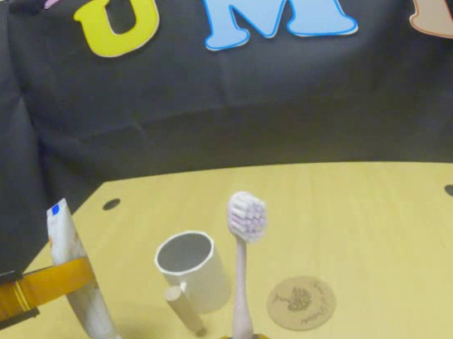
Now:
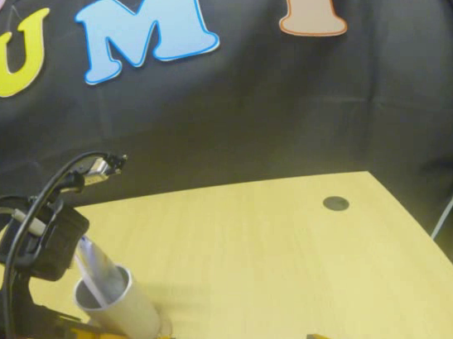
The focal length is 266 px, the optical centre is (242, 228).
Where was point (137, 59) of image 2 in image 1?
[268, 30]
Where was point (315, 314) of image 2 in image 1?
[451, 290]
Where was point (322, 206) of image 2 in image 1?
[444, 192]
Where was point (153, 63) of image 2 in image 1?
[286, 36]
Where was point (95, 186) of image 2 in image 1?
[211, 153]
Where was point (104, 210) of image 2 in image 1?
[225, 176]
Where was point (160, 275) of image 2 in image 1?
[306, 244]
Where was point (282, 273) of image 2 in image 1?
[421, 251]
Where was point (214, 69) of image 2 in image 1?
[351, 51]
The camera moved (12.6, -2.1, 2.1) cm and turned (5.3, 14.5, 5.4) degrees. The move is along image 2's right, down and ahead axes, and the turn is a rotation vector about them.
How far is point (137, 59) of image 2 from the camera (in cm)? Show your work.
Same point in image 1: (268, 30)
Lens distortion: too large to triangulate
Depth ~ 42.8 cm
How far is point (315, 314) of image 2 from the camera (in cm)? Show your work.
Same point in image 1: (451, 290)
Lens distortion: too large to triangulate
Depth ~ 30.1 cm
